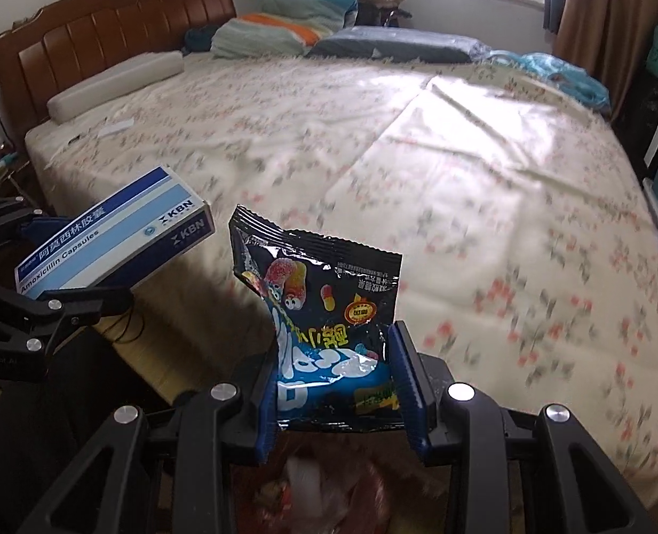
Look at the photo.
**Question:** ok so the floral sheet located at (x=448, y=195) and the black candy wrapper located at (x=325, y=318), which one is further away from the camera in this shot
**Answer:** The floral sheet lies farther out.

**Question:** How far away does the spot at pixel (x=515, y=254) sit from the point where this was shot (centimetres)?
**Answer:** The spot at pixel (x=515, y=254) sits about 33.2 cm away.

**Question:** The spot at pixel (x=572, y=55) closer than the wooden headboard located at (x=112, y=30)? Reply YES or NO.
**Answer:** NO

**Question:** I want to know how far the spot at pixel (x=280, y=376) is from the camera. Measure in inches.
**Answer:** 4.1 in.

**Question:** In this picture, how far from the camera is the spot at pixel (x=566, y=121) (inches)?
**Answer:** That's 24.9 in.

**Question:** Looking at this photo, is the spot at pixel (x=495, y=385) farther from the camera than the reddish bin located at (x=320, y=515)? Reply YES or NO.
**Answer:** NO

